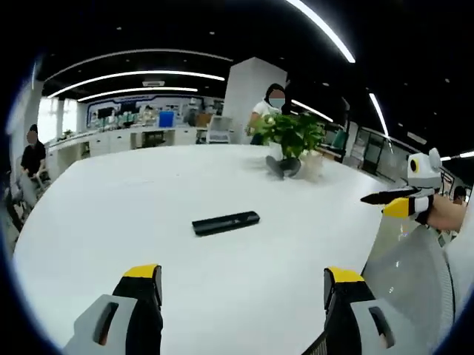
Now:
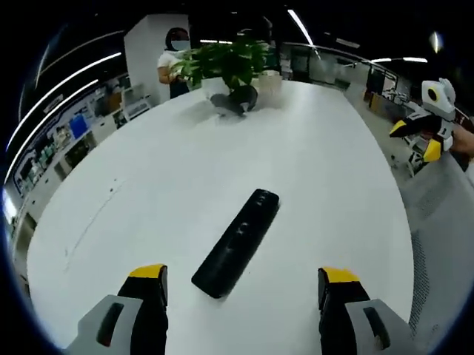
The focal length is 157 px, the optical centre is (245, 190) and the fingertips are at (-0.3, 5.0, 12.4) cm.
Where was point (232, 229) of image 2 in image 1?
[226, 217]
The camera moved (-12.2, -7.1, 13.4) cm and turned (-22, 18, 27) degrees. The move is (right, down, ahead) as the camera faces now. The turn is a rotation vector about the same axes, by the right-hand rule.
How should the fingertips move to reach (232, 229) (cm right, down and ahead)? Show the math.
Match in image 1: (226, 217)
Lens distortion: small
Without the rotation = (226, 217) rotated by (22, -18, -27) degrees = (175, 176)
Disparity in x = 175 - 232 = -57 px
Pixels from centre = 175 - 245 = -70 px
Depth = (focal length * move right - pixels from centre * move ahead) / disparity = (157 * (-12.2) - (-70) * 13.4) / (-57) = (-1915.4 - (-938)) / (-57) = -977.4 / (-57) = 17.1 cm
Right of the camera = (x - centre x) * depth / focal length = (232 - 245) * 17.1 / 157 = -1.4 cm
Down from the camera = (y - centre y) * depth / focal length = (229 - 190) * 17.1 / 157 = 4.2 cm
From the fingertips = (right, down, depth) - fingertips = (-1.4, 4.2, 17.1) - (-0.3, 5.0, 12.4) = (-1.1, -0.8, 4.7) cm
Between the fingers? no
